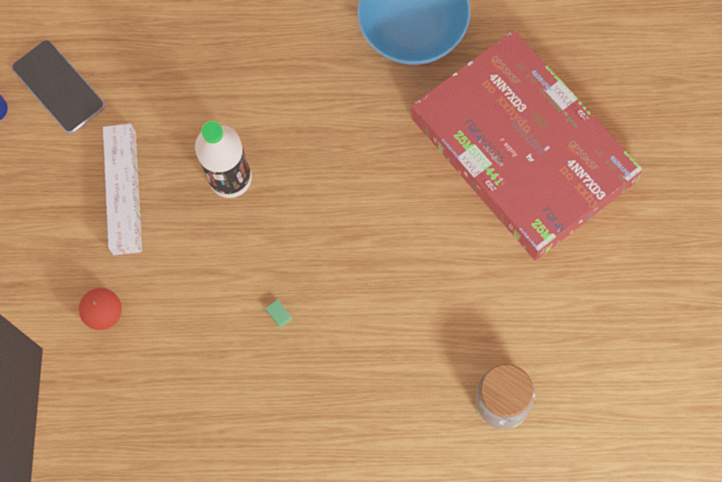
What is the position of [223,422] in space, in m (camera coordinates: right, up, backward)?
(-0.201, -0.265, -1.875)

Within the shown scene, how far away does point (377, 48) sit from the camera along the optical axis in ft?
6.571

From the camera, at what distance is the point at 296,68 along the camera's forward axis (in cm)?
204.3

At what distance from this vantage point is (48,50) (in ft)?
6.765

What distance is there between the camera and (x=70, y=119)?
6.638ft

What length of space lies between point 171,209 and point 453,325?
47.1 centimetres

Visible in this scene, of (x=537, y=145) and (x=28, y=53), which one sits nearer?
(x=537, y=145)

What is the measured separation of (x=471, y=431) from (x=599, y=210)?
0.390 metres

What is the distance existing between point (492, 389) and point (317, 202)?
0.414 m

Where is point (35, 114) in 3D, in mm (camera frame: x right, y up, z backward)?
(-517, 200, -2037)

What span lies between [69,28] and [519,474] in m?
1.006

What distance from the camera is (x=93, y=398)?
189.3 cm

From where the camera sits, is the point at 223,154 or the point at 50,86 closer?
the point at 223,154

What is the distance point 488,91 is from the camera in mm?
1958

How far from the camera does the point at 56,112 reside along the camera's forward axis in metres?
2.028

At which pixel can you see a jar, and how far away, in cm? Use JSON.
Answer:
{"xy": [505, 396], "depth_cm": 177.2}

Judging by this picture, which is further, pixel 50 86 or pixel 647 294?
pixel 50 86

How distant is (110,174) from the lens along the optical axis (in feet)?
6.434
